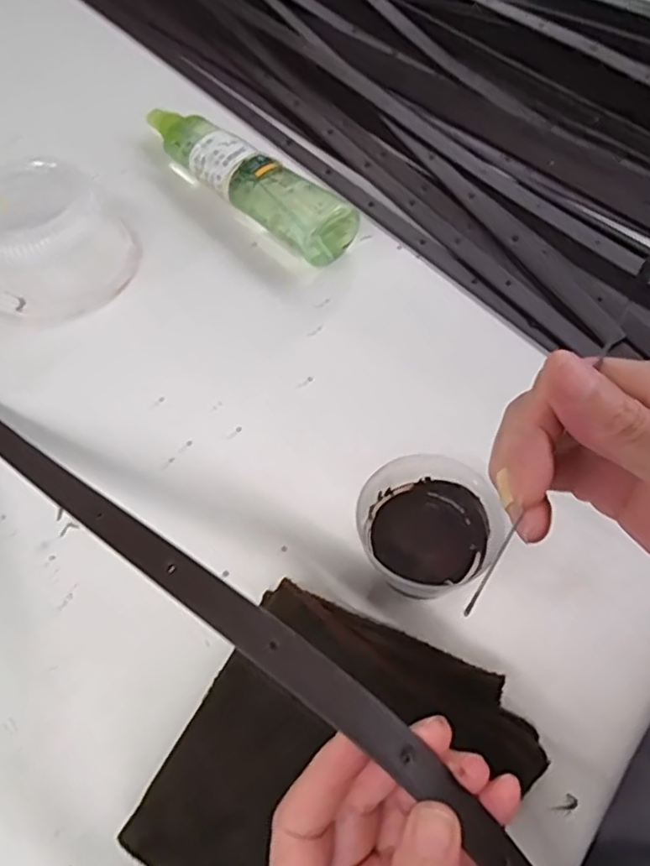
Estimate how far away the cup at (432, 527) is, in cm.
31.0
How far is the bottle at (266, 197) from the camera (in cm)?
47.6
